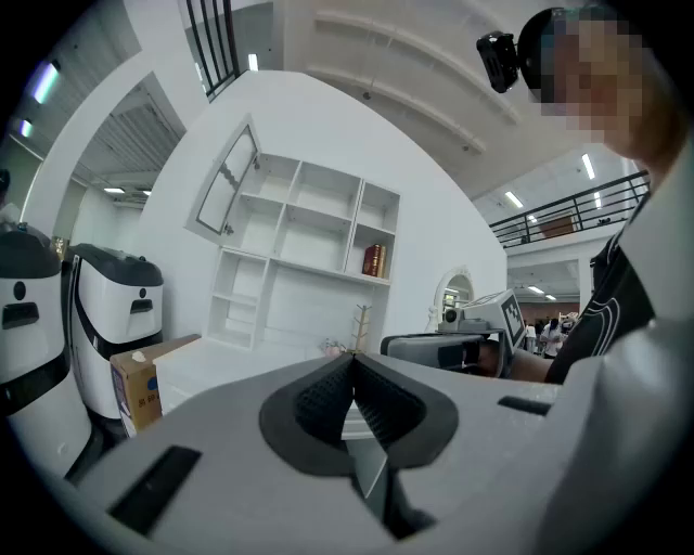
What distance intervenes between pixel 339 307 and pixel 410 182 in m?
1.287

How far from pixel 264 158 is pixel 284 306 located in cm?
97.8

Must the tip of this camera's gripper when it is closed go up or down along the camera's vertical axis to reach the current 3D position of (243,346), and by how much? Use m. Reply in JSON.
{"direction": "down", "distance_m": 0.326}

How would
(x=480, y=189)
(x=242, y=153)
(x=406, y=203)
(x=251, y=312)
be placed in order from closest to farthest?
1. (x=242, y=153)
2. (x=251, y=312)
3. (x=406, y=203)
4. (x=480, y=189)

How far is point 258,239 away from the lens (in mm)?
993

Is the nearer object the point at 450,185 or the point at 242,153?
the point at 242,153

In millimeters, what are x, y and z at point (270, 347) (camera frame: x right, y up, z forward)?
(-485, -448, 880)

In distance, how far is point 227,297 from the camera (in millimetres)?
723

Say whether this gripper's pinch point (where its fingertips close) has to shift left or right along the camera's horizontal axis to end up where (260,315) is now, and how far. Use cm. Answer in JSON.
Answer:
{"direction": "left", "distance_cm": 50.0}

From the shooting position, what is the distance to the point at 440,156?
3.487 meters

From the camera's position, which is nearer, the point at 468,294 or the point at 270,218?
the point at 270,218

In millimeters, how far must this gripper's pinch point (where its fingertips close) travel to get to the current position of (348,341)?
1065

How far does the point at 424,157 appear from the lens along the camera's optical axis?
1487 millimetres

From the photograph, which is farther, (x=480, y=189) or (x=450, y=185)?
(x=480, y=189)

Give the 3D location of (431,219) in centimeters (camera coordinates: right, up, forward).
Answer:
(74.1, 50.0, 138.5)

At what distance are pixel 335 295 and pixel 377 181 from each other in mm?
1006

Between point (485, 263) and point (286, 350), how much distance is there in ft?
6.950

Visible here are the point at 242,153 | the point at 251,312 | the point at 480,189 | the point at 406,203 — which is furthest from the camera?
the point at 480,189

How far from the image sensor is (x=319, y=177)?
101.0cm

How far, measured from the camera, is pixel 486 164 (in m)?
3.648

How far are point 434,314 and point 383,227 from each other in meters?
0.842

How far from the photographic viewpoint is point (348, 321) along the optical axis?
3.607 feet

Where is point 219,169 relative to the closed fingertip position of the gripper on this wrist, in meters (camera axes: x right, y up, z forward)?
(-0.583, 0.509, 0.419)

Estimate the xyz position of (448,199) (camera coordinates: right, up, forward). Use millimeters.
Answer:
(1028, 776, 1492)

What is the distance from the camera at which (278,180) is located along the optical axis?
3.459 ft

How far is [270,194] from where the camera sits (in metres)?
1.035

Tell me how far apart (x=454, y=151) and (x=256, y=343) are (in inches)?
233.79
